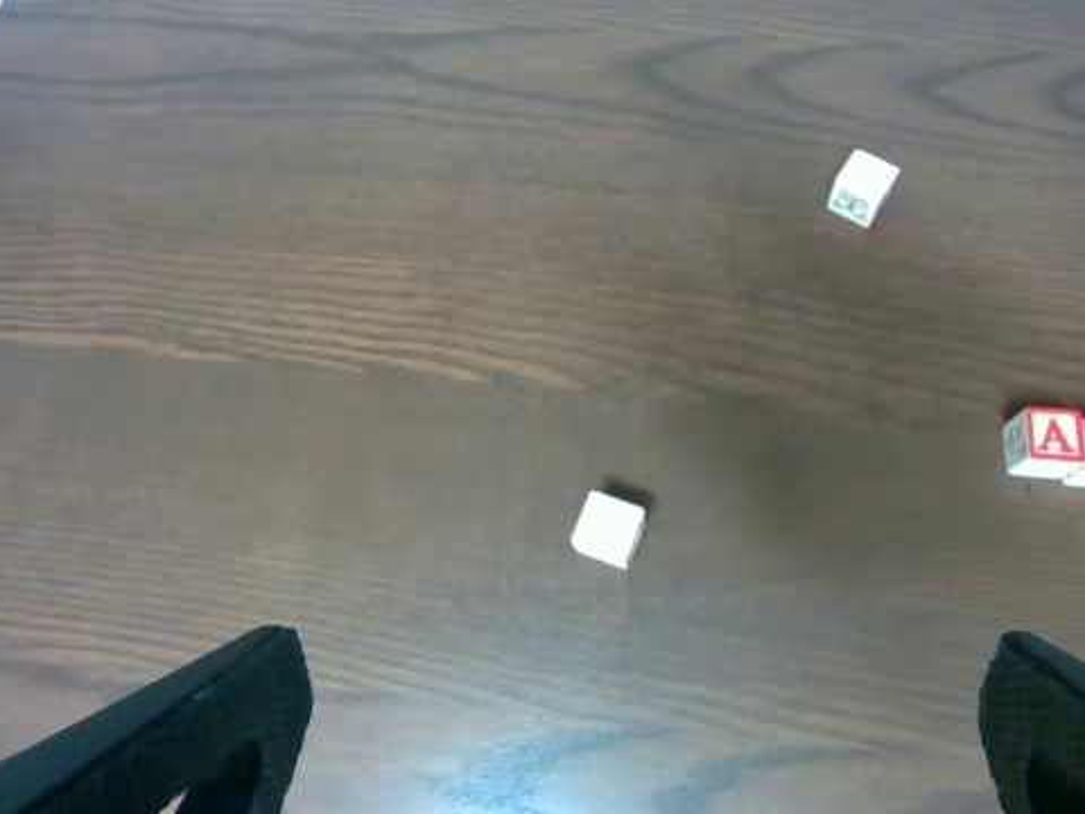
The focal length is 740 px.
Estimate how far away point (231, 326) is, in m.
0.470
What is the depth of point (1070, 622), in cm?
38.5
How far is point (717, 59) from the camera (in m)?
0.530
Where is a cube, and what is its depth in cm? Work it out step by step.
Location: (1047, 448)
Opposite edges: (1045, 408), (1045, 478)
Size in the image = 478 - 408 = 70 px
Physical size ≈ 3.9 cm
Distance = focal length * physical size / size in the image = 740 * 3.9 / 70 = 41.2 cm
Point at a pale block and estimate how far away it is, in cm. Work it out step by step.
Location: (611, 521)
Opposite edges: (597, 560), (619, 500)
Size in the image = sqrt((619 - 597)^2 + (560 - 500)^2) = 64 px
Physical size ≈ 3.3 cm
Distance = focal length * physical size / size in the image = 740 * 3.3 / 64 = 38.2 cm
